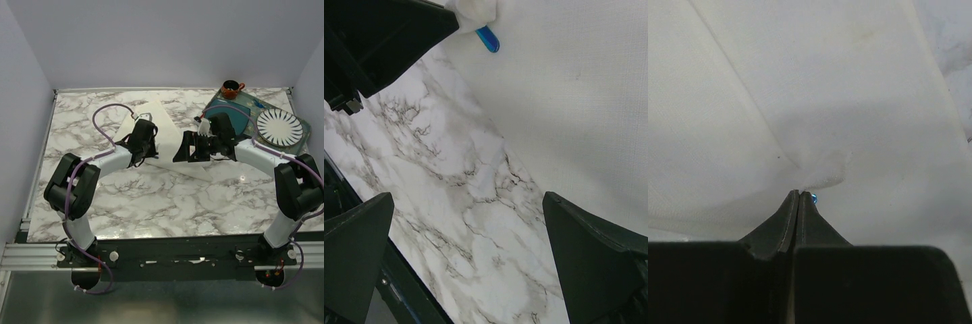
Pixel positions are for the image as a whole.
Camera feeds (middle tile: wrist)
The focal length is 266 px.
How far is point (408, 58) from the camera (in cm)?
18.7
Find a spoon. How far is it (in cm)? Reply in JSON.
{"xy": [488, 38], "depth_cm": 21.7}
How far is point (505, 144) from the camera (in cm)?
23.4
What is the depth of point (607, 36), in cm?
16.3
